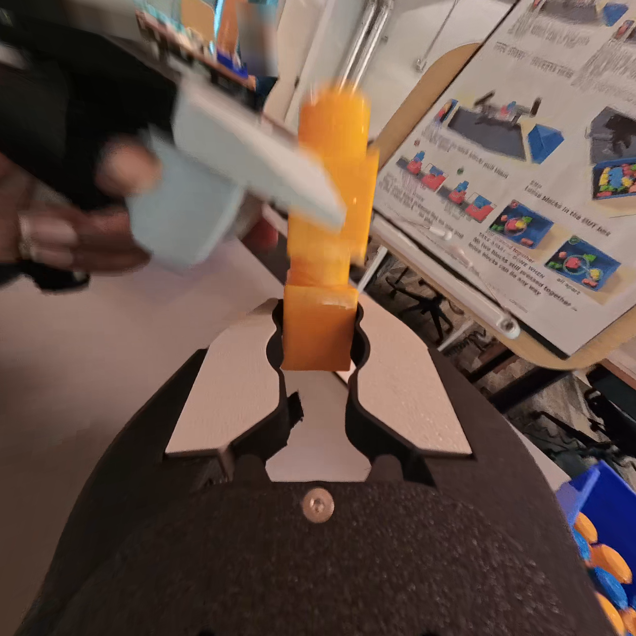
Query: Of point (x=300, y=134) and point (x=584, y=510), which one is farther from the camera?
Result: point (x=584, y=510)
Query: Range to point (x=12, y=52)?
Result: It's 6.4 cm away.
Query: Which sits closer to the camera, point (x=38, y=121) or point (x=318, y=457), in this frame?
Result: It looks like point (x=38, y=121) is nearer.
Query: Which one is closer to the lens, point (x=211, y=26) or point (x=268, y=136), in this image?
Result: That's point (x=268, y=136).
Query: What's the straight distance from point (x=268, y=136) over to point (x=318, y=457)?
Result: 25.5 cm
